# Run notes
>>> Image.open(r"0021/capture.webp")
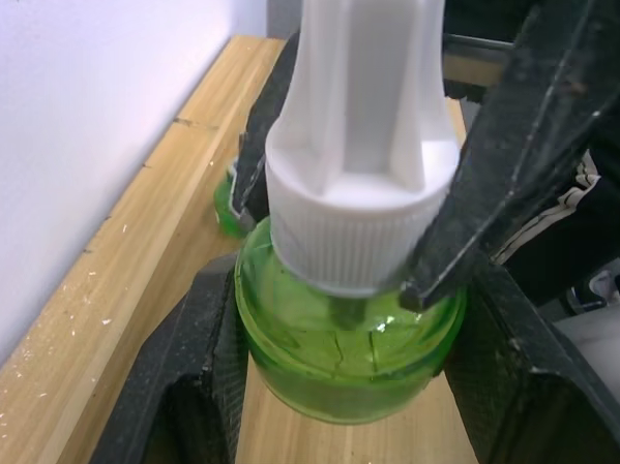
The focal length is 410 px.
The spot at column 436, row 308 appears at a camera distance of 6.7 cm.
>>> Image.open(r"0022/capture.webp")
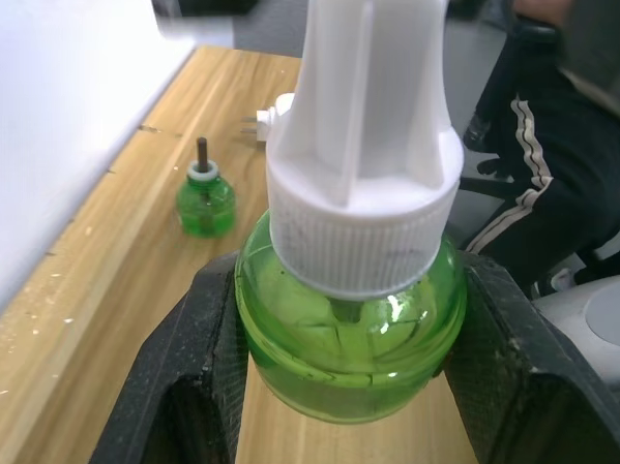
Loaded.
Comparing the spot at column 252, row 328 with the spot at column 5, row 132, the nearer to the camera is the spot at column 252, row 328.
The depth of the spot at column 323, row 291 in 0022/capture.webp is 6.2 cm.
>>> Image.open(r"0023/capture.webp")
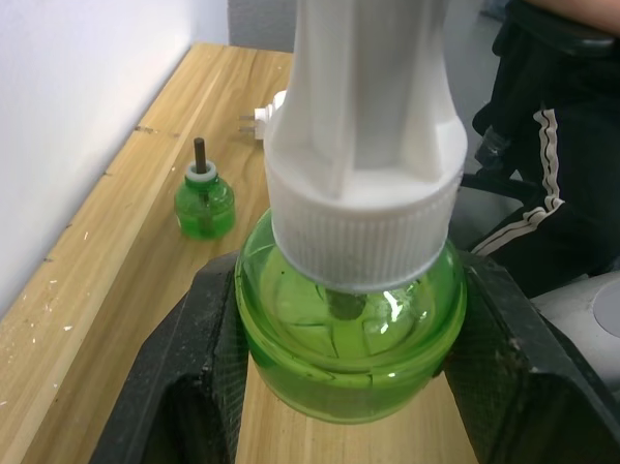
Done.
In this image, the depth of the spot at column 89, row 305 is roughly 26.1 cm.
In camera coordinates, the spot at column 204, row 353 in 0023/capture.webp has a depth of 6.1 cm.
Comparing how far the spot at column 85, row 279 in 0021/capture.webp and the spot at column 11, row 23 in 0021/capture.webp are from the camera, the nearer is the spot at column 11, row 23 in 0021/capture.webp.
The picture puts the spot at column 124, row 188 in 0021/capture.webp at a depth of 34.0 cm.
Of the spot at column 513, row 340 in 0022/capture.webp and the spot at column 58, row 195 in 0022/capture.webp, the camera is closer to the spot at column 513, row 340 in 0022/capture.webp.
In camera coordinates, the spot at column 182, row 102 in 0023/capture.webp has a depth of 43.8 cm.
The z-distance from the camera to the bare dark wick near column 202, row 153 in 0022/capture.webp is 27.5 cm.
